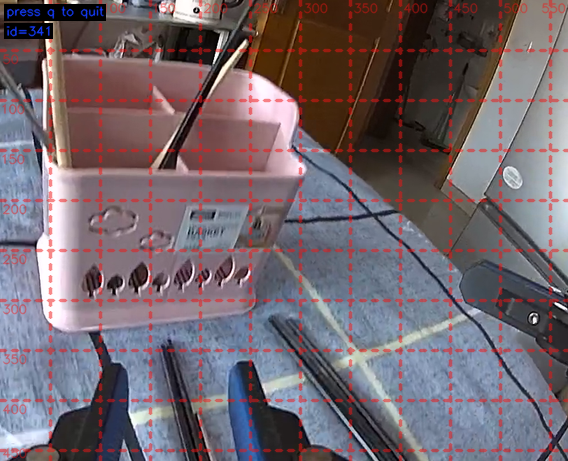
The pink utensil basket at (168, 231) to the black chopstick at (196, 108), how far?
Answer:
7.0 cm
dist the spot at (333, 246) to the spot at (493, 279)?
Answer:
23.3 cm
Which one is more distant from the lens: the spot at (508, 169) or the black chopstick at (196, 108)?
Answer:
the spot at (508, 169)
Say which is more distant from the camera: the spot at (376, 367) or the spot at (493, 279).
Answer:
the spot at (376, 367)
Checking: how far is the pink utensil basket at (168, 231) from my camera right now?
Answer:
22.6 cm
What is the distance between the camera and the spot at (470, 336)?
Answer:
36.9 cm
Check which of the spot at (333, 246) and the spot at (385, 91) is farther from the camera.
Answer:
the spot at (385, 91)
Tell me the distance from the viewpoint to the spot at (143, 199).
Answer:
20.4 cm
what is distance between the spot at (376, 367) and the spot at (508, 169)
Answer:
87.8 cm
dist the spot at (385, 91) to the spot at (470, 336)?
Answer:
303.4 cm
